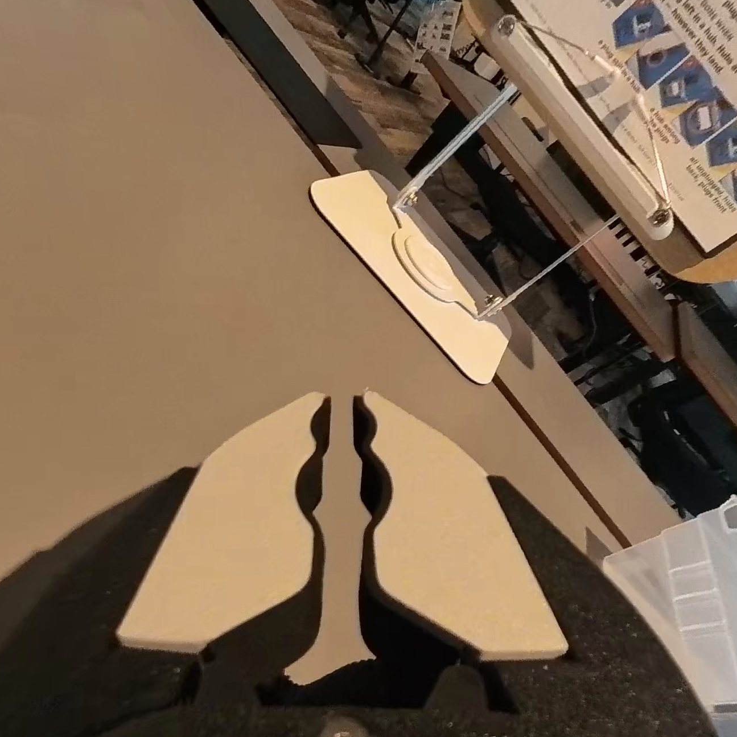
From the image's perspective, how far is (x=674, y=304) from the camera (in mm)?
2141

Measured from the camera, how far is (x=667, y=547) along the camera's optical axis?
33.2 cm

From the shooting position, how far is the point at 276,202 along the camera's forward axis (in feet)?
1.172

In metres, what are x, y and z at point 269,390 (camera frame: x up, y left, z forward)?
(-0.013, 0.055, 0.244)

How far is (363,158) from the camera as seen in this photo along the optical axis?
0.520m

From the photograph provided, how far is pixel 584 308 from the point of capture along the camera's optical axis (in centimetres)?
157.3

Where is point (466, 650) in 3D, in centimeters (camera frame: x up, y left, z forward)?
(-4.0, -1.3, 6.0)

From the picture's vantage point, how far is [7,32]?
0.889 feet

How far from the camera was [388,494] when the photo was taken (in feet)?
0.291

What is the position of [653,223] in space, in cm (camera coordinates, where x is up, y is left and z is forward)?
(10.6, -21.5, 38.3)

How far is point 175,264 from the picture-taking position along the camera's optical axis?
0.252 metres

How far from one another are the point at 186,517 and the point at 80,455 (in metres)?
0.113

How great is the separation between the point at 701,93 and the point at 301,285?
12.89 inches

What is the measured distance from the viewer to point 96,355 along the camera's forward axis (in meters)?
0.191
